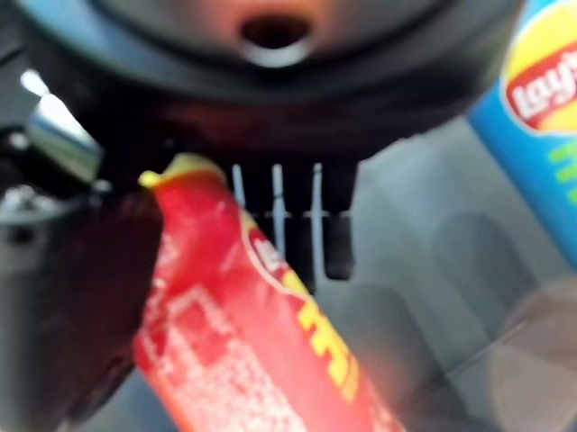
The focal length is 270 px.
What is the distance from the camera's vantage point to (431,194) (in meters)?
0.249

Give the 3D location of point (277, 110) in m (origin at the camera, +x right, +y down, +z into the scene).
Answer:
(-0.002, -0.023, 0.054)

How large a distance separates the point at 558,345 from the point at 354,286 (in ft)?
0.482

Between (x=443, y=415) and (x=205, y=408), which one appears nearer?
(x=205, y=408)

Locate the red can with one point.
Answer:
(242,333)

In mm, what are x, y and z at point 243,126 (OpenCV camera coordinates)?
(-10, -22, 60)

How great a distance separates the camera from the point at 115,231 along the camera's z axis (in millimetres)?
68

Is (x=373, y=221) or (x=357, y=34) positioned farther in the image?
(x=373, y=221)

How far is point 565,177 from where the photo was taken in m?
0.111

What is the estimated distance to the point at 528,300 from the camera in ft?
0.715

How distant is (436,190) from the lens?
250 millimetres

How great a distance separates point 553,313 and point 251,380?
0.249 metres

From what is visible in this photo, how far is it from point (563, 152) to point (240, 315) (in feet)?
0.469

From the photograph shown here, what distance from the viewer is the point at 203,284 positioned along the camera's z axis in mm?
91

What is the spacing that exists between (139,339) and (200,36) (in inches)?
3.51

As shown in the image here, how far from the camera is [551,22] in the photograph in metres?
0.099

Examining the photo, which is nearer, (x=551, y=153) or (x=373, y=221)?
(x=551, y=153)

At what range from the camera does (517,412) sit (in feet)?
0.581
